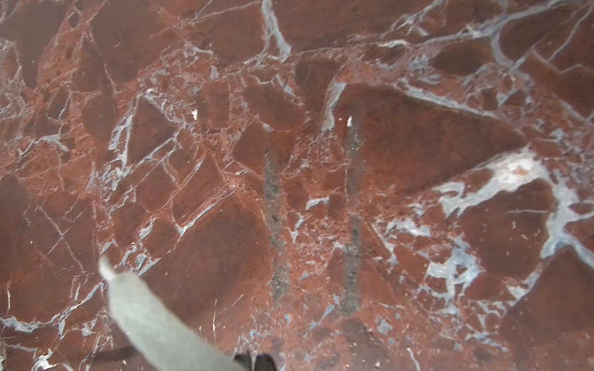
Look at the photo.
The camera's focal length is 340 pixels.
Distance from camera to the spot at pixel (285, 235): does it exceed 30 centimeters? Write 1 for yes and 0 for no.
Answer:
0
How far from the camera would you say the spot at pixel (470, 161) is? Measure in centimeters. Digits only.
Answer:
20.1
At what distance from the camera does the spot at pixel (446, 125) appear? Measure in centimeters. Digits only.
Answer:
20.3
distance from the spot at pixel (318, 70) to the spot at pixel (133, 254)? Measure in centimeters. Digits only.
Answer:
17.3
How far back from the lens is the spot at pixel (133, 254)? Measure in centimeters. Digits only.
Answer:
23.3
The spot at pixel (310, 112) is how far from the camera? Measure in centimeters. Digits only.
Answer:
21.5
How distant is the spot at pixel (470, 161) from the spot at pixel (310, 112)? Measure in centimeters. Digits only.
Answer:
9.1
how far between the spot at pixel (446, 125) and the spot at pixel (42, 89)
Measure in centimeters. Digits only.
Answer:
29.6
